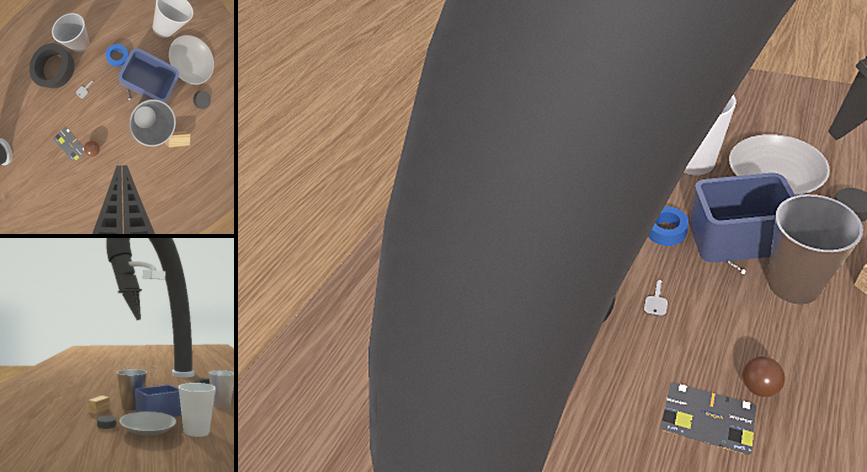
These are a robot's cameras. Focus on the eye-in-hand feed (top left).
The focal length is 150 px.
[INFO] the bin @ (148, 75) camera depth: 34.4 cm
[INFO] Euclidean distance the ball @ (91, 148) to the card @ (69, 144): 7.9 cm
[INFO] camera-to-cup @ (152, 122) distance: 35.5 cm
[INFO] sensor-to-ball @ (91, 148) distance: 33.3 cm
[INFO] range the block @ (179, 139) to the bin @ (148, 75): 17.1 cm
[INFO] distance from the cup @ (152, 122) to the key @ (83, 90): 18.9 cm
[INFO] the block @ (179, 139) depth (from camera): 32.6 cm
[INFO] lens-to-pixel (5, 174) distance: 40.1 cm
